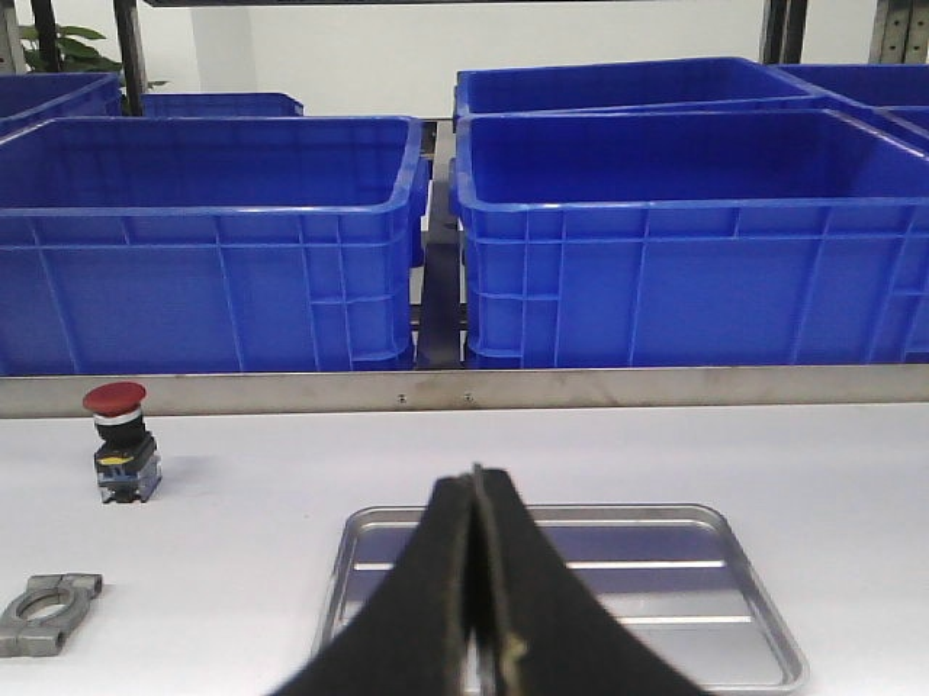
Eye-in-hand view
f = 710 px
offset from gripper axis to the tray at column 665, row 566 ... Right: 12 centimetres and down: 21 centimetres
tool tip to the tray at column 665, row 566 along axis ... 25 centimetres
